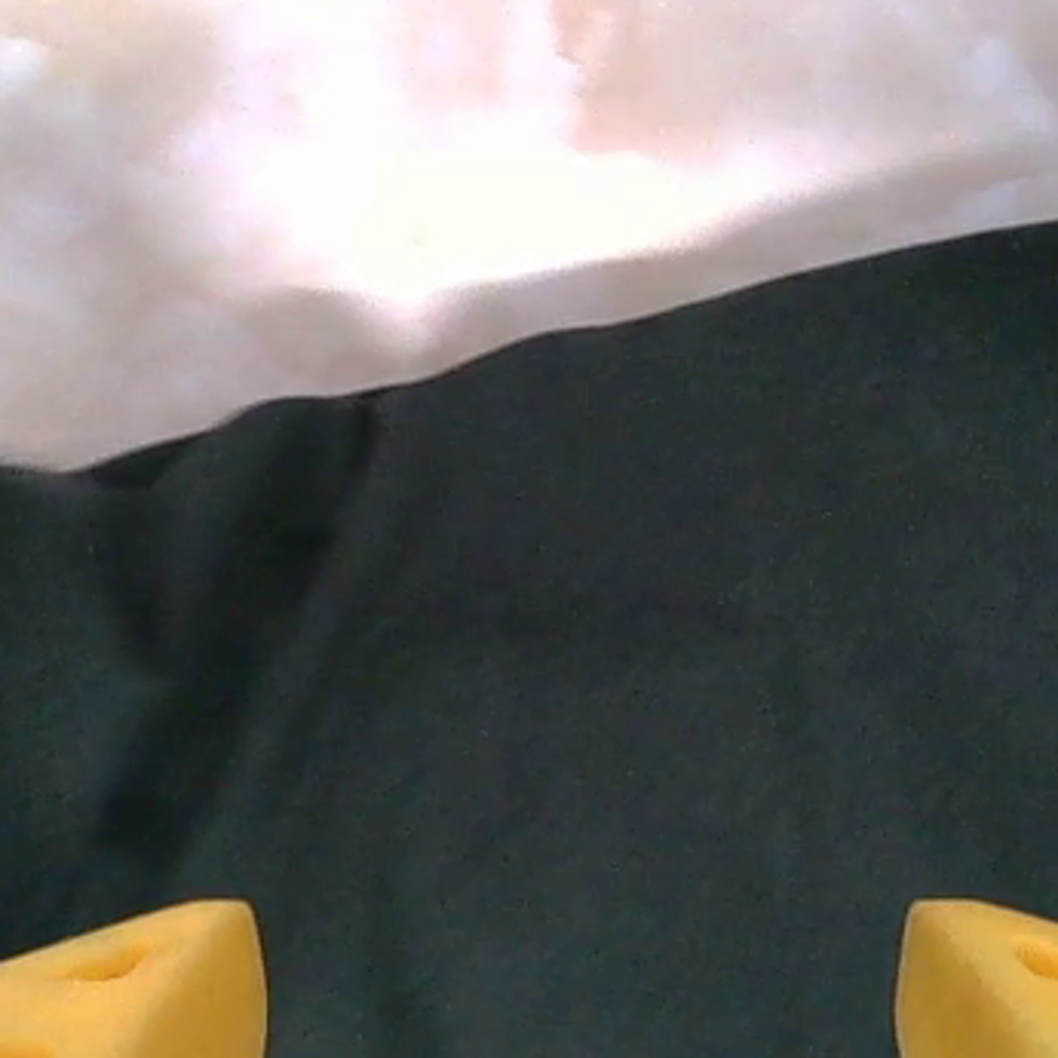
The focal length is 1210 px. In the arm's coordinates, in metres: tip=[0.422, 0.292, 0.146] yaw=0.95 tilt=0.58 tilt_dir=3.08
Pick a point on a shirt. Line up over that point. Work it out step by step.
Shirt: pixel (817, 590)
Going straight down, the gripper lands at: (786, 749)
Gap right in the image ≈ 0.004 m
Gap up in the image ≈ 0.025 m
Image right, in the arm's axes = (cos(yaw), sin(yaw)) = (cos(0.95), sin(0.95)) = (0.582, 0.813)
Image up, in the arm's axes = (-sin(yaw), cos(yaw)) = (-0.813, 0.582)
Move = gap right * image right + gap up * image up = 0.004 * (0.582, 0.813) + 0.025 * (-0.813, 0.582) = (-0.018, 0.018) m
Target = tip + move = (0.422, 0.292) + (-0.018, 0.018) = (0.404, 0.310) m
Distance to move = sqrt((-0.018)^2 + 0.018^2) = 0.025 m
Already lined up (within 0.02 m)? 0.025 >= 0.02, so no
